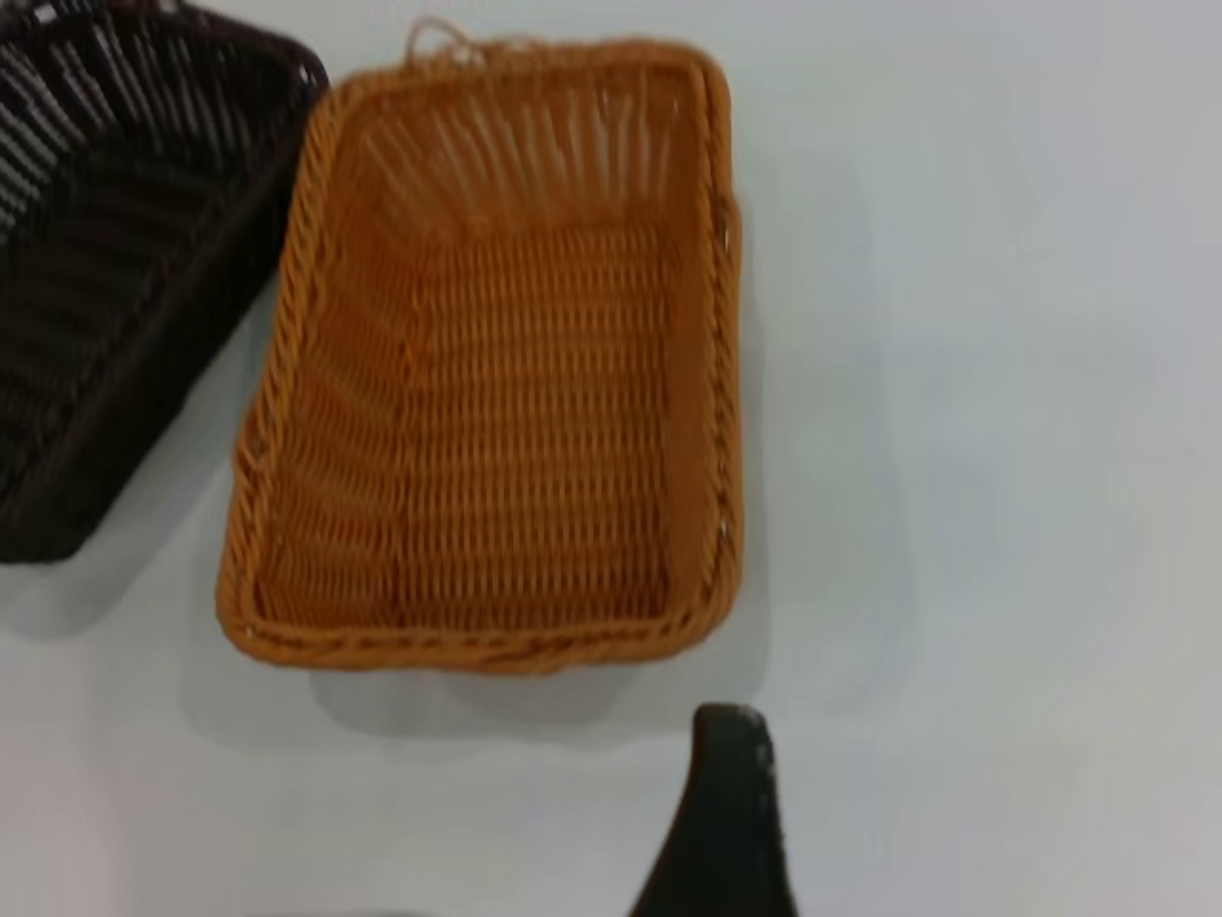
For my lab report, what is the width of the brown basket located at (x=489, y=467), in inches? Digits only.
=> 7
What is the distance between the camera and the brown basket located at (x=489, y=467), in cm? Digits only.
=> 51
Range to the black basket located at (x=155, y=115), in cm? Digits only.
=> 63
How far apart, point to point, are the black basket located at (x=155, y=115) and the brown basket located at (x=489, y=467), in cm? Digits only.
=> 29
